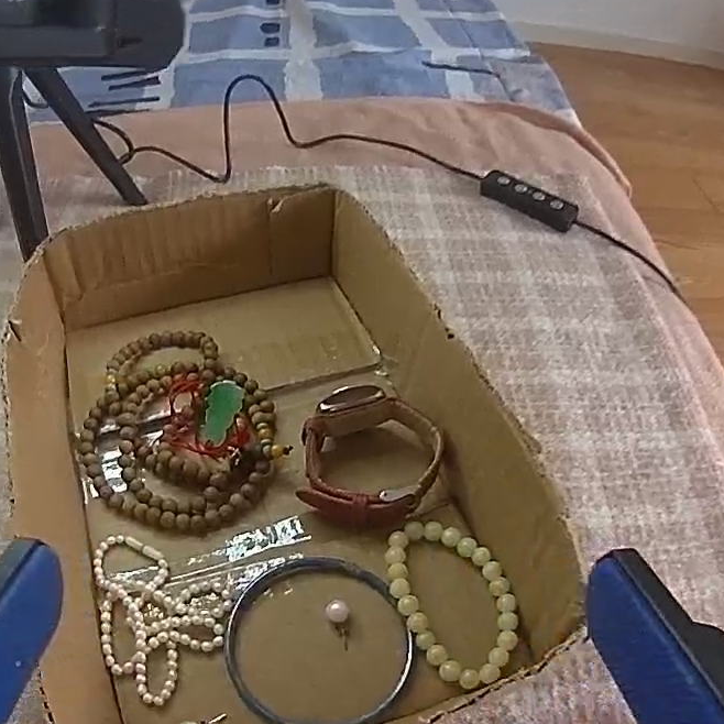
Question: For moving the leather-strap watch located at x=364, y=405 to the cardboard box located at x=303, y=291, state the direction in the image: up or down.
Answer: Up

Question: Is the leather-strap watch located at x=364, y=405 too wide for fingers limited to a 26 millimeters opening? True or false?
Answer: True

